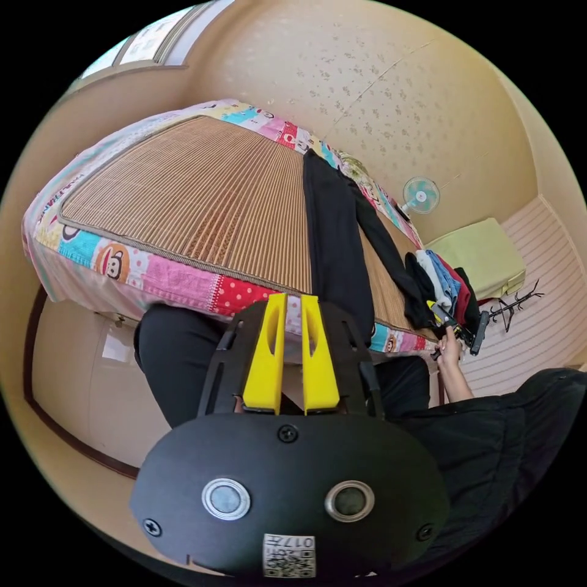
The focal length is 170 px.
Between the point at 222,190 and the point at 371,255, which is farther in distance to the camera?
the point at 371,255

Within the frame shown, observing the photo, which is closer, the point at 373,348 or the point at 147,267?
the point at 147,267

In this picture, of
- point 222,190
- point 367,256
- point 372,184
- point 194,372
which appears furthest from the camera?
point 372,184

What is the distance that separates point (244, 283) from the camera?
28.3cm

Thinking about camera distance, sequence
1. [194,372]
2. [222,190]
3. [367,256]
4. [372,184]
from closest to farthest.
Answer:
1. [194,372]
2. [222,190]
3. [367,256]
4. [372,184]

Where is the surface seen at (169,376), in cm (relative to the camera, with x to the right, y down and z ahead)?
(-16.9, 10.2, 18.1)

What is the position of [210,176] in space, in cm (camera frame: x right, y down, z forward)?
(-21.8, -31.6, 34.7)

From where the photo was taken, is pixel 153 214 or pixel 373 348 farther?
pixel 373 348

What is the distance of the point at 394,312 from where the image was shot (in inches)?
20.60

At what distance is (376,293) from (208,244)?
471 mm

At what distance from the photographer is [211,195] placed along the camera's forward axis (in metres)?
0.323

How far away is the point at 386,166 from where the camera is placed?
118.1 centimetres

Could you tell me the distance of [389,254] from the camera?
64.3 centimetres

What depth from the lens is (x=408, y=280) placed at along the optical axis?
0.612 meters

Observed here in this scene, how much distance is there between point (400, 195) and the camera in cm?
139.6

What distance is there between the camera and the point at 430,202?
3.657 feet

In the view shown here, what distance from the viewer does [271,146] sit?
1.921 feet

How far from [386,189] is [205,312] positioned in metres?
1.892

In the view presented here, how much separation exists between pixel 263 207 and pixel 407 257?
0.805 meters

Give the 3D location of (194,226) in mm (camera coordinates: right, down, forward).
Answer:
(-188, -136, 274)

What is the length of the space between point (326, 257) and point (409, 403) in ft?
1.762

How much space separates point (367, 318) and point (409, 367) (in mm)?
369

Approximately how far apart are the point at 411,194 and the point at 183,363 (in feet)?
6.235
